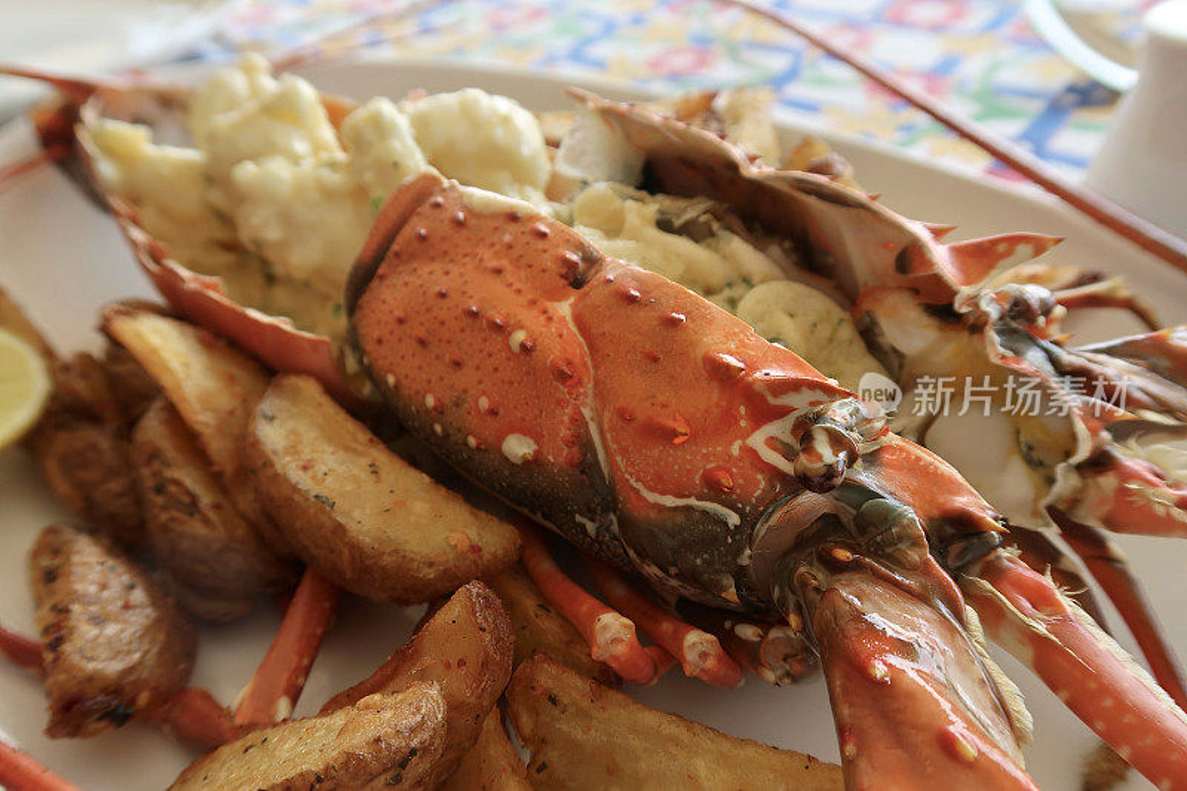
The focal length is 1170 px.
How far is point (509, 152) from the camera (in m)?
0.331
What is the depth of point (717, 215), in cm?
30.2
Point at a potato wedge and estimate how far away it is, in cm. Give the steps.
Position in the image: (336, 750)
Edge pixels: (172, 785), (442, 729)
Size in the image = sqrt((442 - 172)^2 + (785 - 729)^2) = 276 px
True size ≈ 5.5 cm
Depth = focal length * true size / size in the image = 1170 * 5.5 / 276 = 23.3 cm
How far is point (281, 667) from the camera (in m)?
0.287
